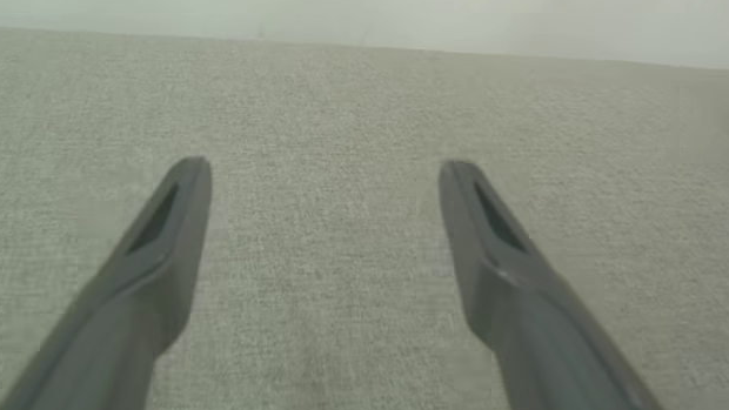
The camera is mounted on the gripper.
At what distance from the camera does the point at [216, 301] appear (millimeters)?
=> 183
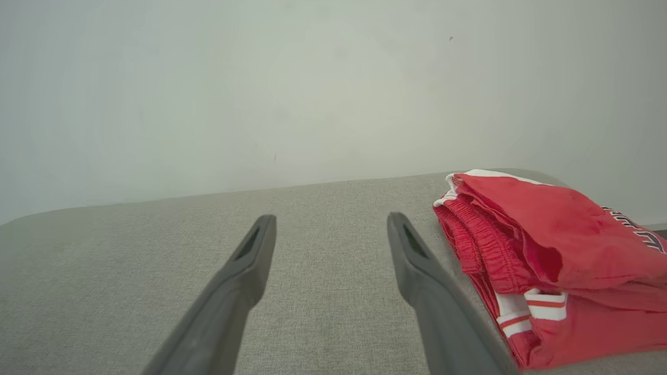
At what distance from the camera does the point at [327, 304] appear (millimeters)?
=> 235
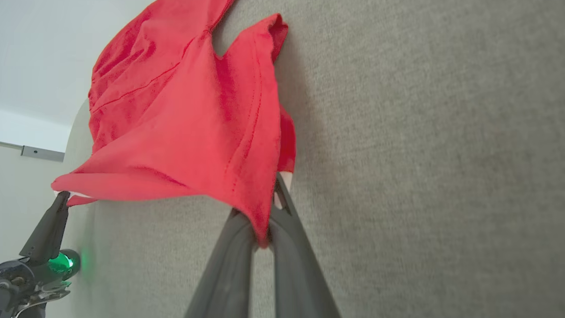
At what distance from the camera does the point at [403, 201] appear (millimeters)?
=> 120
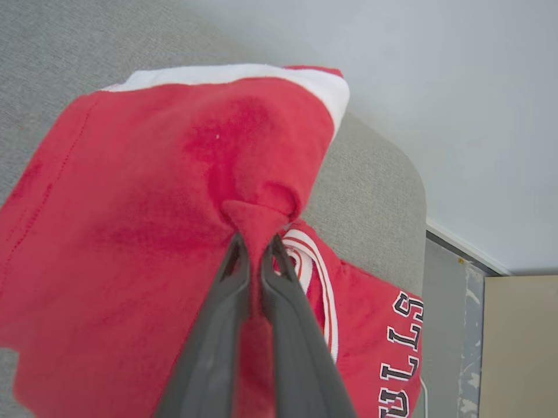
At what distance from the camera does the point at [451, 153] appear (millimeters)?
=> 582
